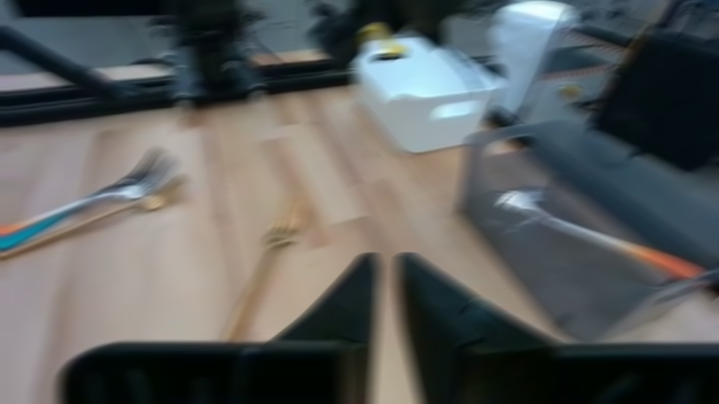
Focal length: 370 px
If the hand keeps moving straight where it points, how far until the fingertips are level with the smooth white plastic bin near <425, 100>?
Around 33.6 cm to go.
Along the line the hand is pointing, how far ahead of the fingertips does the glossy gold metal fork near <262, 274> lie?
The glossy gold metal fork near <262, 274>: 17.7 cm.
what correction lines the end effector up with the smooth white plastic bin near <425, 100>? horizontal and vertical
6.7 cm right and 2.0 cm up should do it.
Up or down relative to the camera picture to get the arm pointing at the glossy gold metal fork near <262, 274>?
Shift down, then it points at the glossy gold metal fork near <262, 274>.
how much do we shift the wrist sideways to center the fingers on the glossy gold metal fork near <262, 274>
Estimate: 9.2 cm left.
